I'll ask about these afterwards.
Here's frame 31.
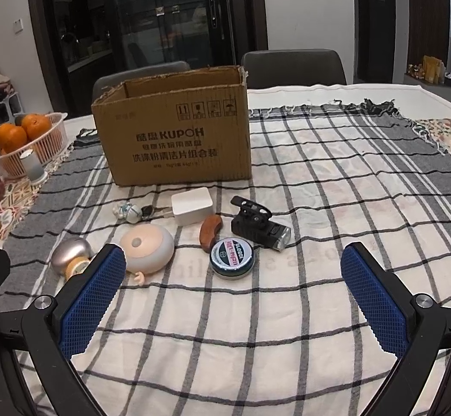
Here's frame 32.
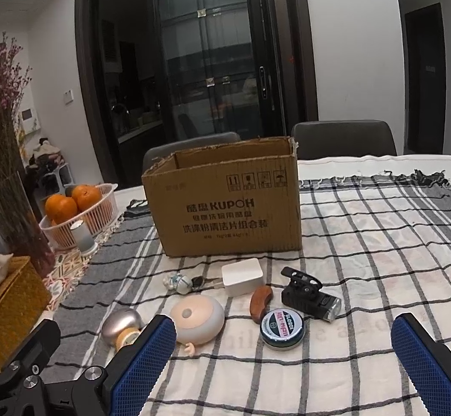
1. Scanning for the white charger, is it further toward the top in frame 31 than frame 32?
yes
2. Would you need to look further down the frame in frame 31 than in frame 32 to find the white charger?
no
